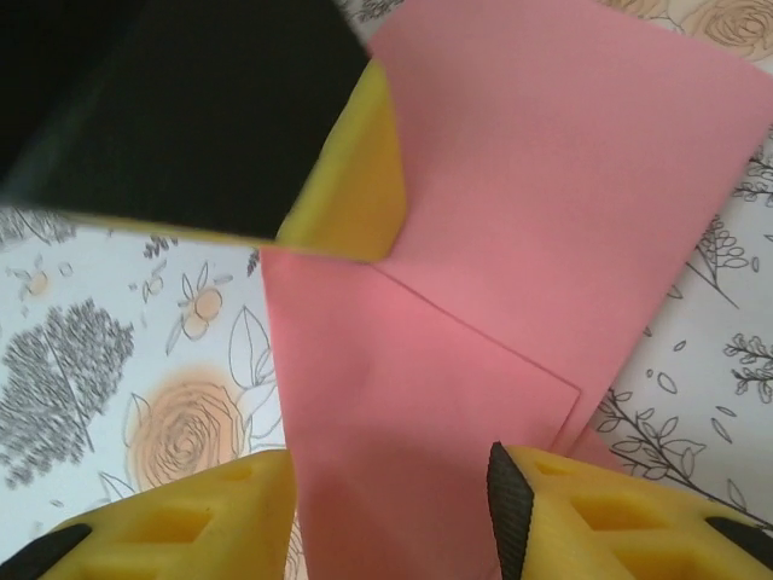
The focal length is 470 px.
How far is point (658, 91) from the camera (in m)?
0.13
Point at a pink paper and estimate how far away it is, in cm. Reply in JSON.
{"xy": [399, 398], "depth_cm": 12.2}
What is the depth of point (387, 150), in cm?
9.1
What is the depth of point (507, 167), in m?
0.13
